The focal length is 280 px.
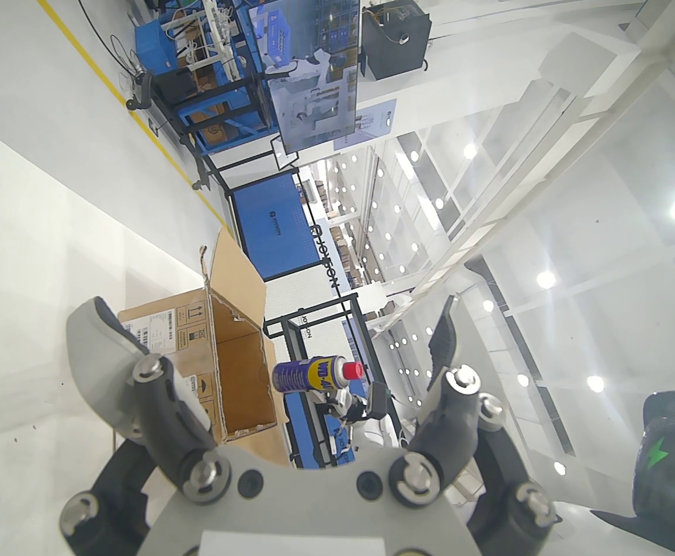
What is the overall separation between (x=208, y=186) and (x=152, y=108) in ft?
3.11

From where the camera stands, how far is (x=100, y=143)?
57.29 inches

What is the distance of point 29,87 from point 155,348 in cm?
157.6

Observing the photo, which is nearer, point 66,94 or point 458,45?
point 66,94

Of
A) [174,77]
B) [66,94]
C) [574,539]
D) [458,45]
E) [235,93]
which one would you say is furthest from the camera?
[458,45]

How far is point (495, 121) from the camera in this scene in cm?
541.1

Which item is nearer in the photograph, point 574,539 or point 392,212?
point 574,539

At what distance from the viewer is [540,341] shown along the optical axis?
23.428ft

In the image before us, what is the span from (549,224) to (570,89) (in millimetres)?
2813

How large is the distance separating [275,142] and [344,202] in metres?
3.35

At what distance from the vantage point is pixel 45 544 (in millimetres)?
204

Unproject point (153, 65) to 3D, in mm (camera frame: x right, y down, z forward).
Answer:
(-1719, -2008, 2419)

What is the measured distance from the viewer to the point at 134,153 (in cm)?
180.5

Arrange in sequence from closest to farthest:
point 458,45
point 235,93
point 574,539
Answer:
point 574,539 → point 235,93 → point 458,45

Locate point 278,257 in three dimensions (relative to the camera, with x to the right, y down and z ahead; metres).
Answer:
(-0.795, -0.277, 3.758)

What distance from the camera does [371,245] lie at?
23.707 ft

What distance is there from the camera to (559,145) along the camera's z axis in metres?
5.16

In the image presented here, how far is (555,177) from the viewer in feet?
19.07

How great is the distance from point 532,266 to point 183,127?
24.546ft

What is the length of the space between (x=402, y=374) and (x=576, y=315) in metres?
3.97

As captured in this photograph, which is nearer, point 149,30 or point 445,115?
point 149,30

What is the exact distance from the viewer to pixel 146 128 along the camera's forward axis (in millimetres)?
2107

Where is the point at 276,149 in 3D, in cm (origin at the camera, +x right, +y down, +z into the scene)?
(-71.1, -150.1, 324.0)
